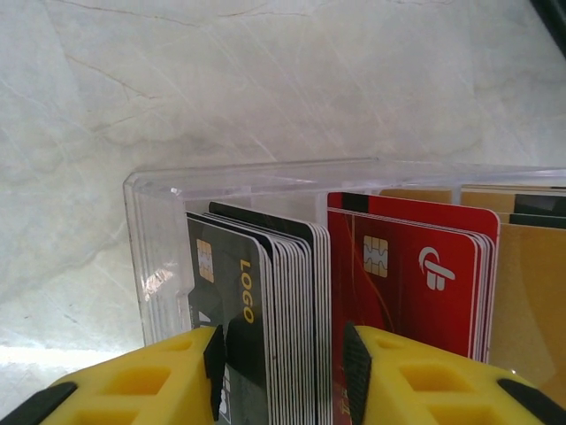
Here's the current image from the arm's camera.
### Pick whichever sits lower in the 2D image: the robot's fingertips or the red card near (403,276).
the robot's fingertips

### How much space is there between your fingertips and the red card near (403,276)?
1.5 in

